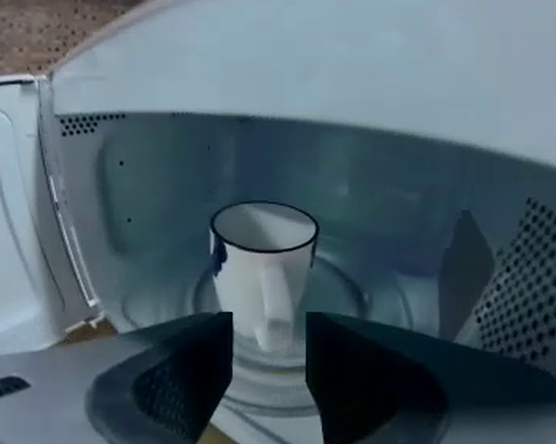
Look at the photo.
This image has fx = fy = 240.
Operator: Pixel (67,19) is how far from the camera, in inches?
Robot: around 55.5 in
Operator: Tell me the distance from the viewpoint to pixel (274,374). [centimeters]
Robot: around 17.6 cm
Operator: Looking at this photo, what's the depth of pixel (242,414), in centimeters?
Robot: around 14.3 cm
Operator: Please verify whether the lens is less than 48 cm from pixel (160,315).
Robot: yes
